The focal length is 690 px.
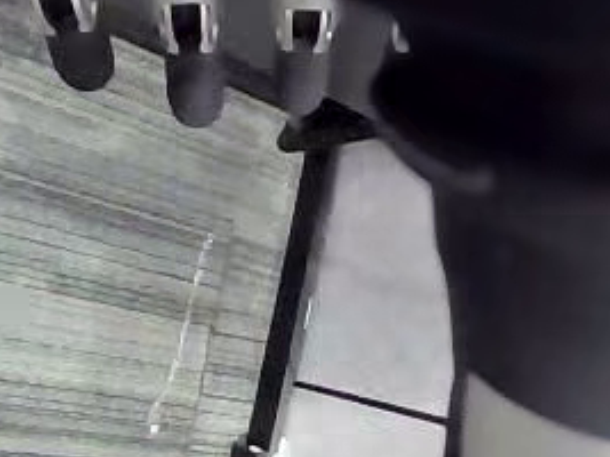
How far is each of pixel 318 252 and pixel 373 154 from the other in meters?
0.118

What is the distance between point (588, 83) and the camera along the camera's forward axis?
0.211ft

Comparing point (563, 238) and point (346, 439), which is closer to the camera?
point (563, 238)

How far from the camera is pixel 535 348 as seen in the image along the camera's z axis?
8.3 centimetres

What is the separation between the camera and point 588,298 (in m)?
0.075

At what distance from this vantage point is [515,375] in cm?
8.7

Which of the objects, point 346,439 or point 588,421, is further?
point 346,439

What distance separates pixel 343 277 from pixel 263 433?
0.177 metres

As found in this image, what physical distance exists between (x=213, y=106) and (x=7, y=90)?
0.455 m

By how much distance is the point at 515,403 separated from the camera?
90 millimetres

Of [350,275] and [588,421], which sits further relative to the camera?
[350,275]

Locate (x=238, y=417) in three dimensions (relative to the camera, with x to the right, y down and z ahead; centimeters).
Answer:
(-6.6, 18.7, 69.3)

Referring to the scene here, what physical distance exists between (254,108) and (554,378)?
64.4 centimetres

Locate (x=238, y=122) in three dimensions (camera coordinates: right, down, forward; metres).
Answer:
(-0.067, -0.107, 0.693)

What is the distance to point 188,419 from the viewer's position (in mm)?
659

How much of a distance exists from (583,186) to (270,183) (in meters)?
0.653

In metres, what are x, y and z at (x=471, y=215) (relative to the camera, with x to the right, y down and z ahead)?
(0.019, -0.001, 0.080)

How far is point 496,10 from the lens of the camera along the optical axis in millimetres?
65

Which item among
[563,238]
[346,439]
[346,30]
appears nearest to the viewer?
[563,238]

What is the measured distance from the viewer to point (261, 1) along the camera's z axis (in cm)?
13.8

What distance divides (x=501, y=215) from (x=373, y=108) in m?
0.020

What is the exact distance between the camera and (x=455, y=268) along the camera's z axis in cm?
8.9

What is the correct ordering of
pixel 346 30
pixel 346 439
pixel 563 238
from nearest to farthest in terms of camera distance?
pixel 563 238
pixel 346 30
pixel 346 439
